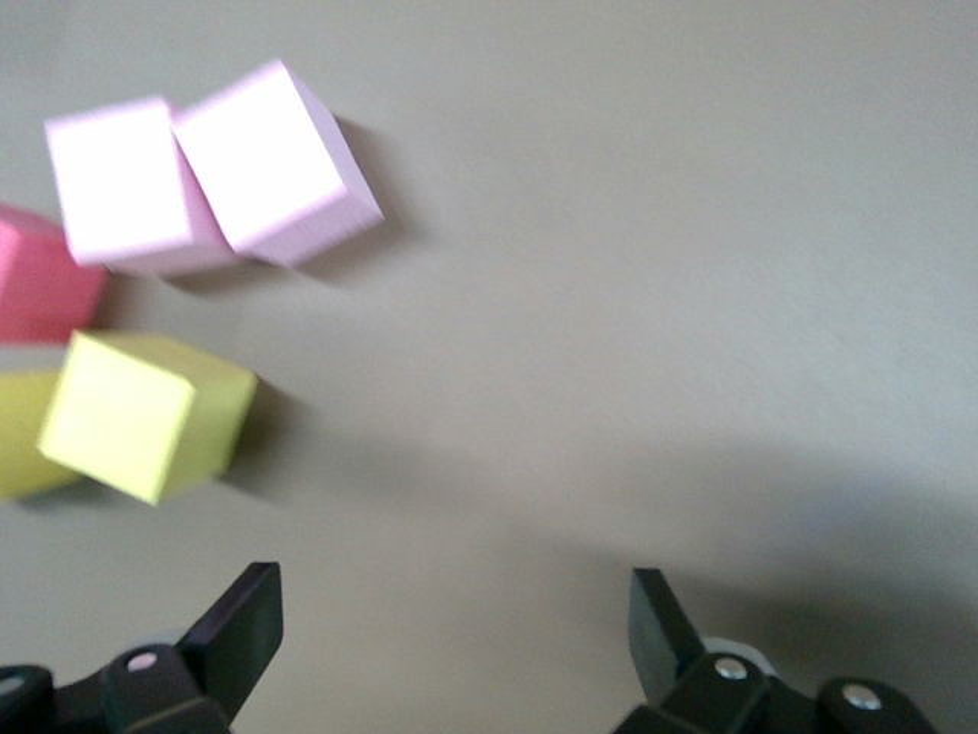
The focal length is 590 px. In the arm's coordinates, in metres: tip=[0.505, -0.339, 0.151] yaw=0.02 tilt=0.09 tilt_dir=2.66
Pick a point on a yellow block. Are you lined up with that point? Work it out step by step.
Yellow block: pixel (147, 412)
Going straight down, the gripper lands at: (499, 475)
Offset right in the image: about -0.156 m
Offset up in the image: about 0.043 m
Image right, in the arm's axes = (cos(yaw), sin(yaw)) = (cos(0.02), sin(0.02)) = (1.000, 0.020)
Image up, in the arm's axes = (-sin(yaw), cos(yaw)) = (-0.020, 1.000)
Move = offset right * image right + offset up * image up = -0.156 * (1.000, 0.020) + 0.043 * (-0.020, 1.000) = (-0.157, 0.040) m
New position = tip + move = (0.505, -0.339) + (-0.157, 0.040) = (0.348, -0.299) m
Distance to move = sqrt((-0.157)^2 + 0.040^2) = 0.162 m
Lined up (within 0.02 m)? 0.162 >= 0.02, so no
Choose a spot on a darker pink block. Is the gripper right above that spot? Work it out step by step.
Darker pink block: pixel (49, 297)
Going straight down, the gripper lands at: (499, 475)
Offset right in the image: about -0.233 m
Offset up in the image: about 0.101 m
Image right, in the arm's axes = (cos(yaw), sin(yaw)) = (cos(0.02), sin(0.02)) = (1.000, 0.020)
Image up, in the arm's axes = (-sin(yaw), cos(yaw)) = (-0.020, 1.000)
Move = offset right * image right + offset up * image up = -0.233 * (1.000, 0.020) + 0.101 * (-0.020, 1.000) = (-0.235, 0.096) m
New position = tip + move = (0.505, -0.339) + (-0.235, 0.096) = (0.270, -0.243) m
Distance to move = sqrt((-0.235)^2 + 0.096^2) = 0.254 m
Lined up (within 0.02 m)? 0.254 >= 0.02, so no
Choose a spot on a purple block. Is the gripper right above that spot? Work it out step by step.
Purple block: pixel (269, 156)
Going straight down, the gripper lands at: (499, 475)
Offset right in the image: about -0.094 m
Offset up in the image: about 0.156 m
Image right, in the arm's axes = (cos(yaw), sin(yaw)) = (cos(0.02), sin(0.02)) = (1.000, 0.020)
Image up, in the arm's axes = (-sin(yaw), cos(yaw)) = (-0.020, 1.000)
Move = offset right * image right + offset up * image up = -0.094 * (1.000, 0.020) + 0.156 * (-0.020, 1.000) = (-0.097, 0.154) m
New position = tip + move = (0.505, -0.339) + (-0.097, 0.154) = (0.408, -0.185) m
Distance to move = sqrt((-0.097)^2 + 0.154^2) = 0.182 m
Lined up (within 0.02 m)? 0.182 >= 0.02, so no
